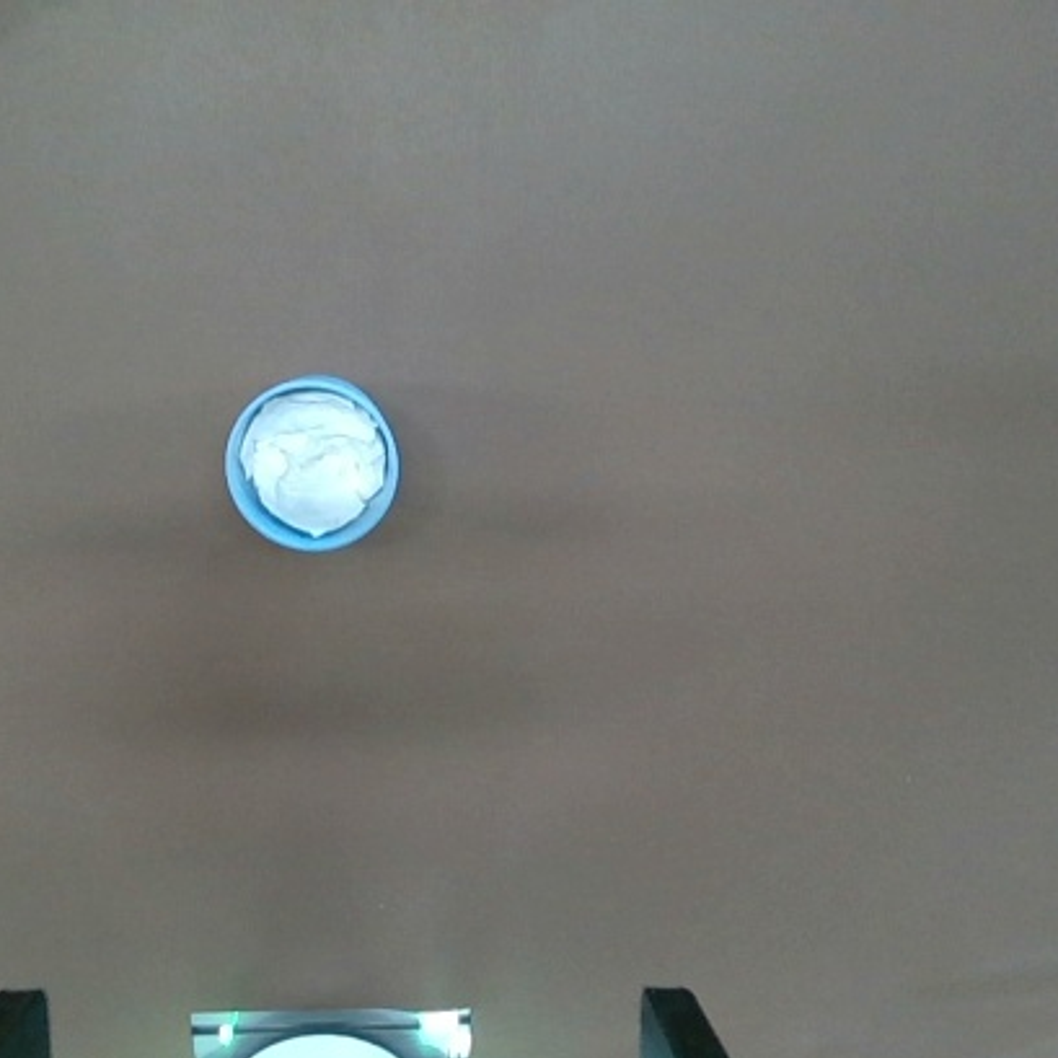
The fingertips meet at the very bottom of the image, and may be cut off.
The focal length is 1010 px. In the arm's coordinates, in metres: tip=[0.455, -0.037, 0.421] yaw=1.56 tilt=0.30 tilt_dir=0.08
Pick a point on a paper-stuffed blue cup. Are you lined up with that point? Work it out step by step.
Paper-stuffed blue cup: pixel (309, 451)
Where the gripper would land: (368, 491)
Offset right in the image ≈ -0.028 m
Offset up in the image ≈ 0.018 m
Image right, in the arm's axes = (cos(yaw), sin(yaw)) = (cos(1.56), sin(1.56)) = (0.011, 1.000)
Image up, in the arm's axes = (-sin(yaw), cos(yaw)) = (-1.000, 0.011)
Move = offset right × image right + offset up × image up = -0.028 × (0.011, 1.000) + 0.018 × (-1.000, 0.011) = (-0.018, -0.028) m
New position = tip + move = (0.455, -0.037) + (-0.018, -0.028) = (0.437, -0.065) m
Length of the move = √((-0.018)² + (-0.028)²) = 0.033 m
Lined up (within 0.02 m)? 0.033 ≥ 0.02, so no
